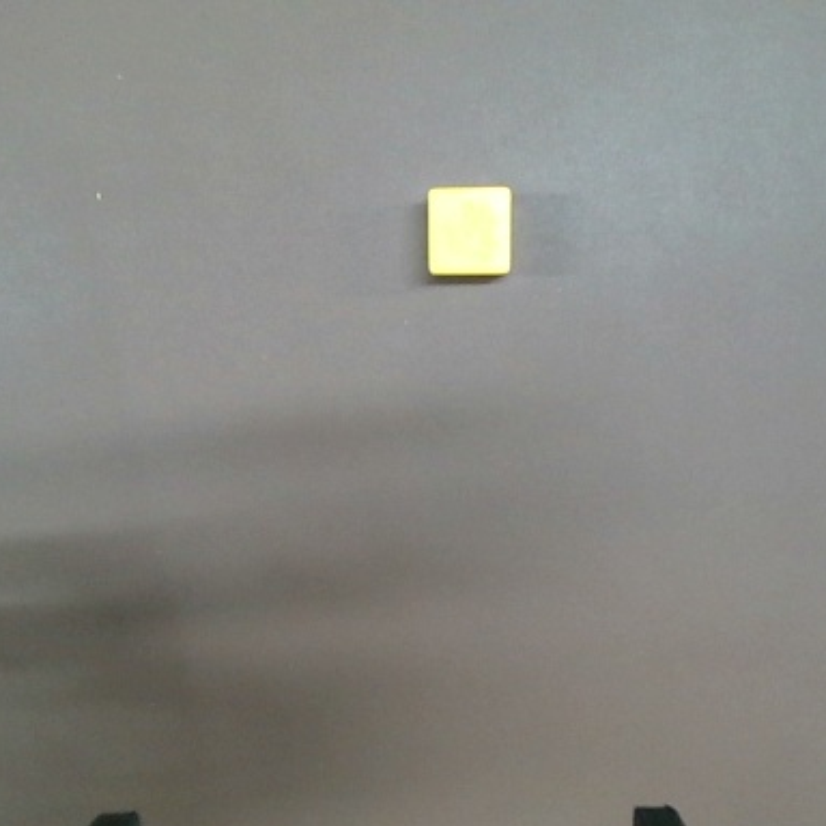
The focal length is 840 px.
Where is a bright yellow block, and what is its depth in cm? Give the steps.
Position in the image: (470, 216)
Opposite edges: (470, 188), (470, 274)
Size in the image = 274 − 188 = 86 px
True size ≈ 5.0 cm
Depth = focal length × true size / size in the image = 840 × 5.0 / 86 = 48.8 cm
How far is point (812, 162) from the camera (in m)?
0.524
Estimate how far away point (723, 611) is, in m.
0.609
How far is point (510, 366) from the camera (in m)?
0.567
